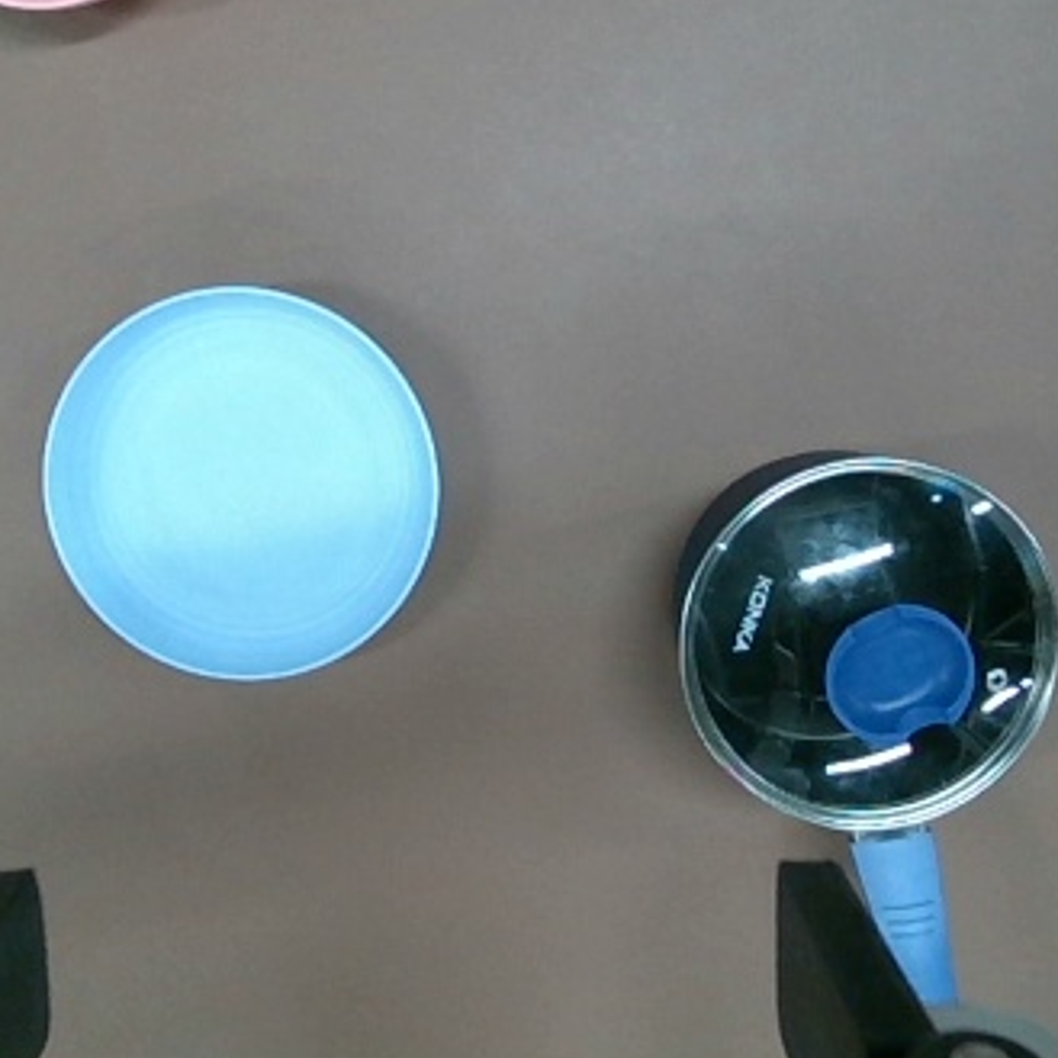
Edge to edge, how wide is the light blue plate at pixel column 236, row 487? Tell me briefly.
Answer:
Edge to edge, the light blue plate at pixel column 236, row 487 spans 19.9 centimetres.
